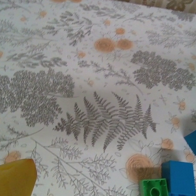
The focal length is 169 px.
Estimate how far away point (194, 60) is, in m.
0.347
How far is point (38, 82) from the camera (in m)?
0.284
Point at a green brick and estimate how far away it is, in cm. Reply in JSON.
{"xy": [155, 194], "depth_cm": 21.2}
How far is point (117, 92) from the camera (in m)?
0.292
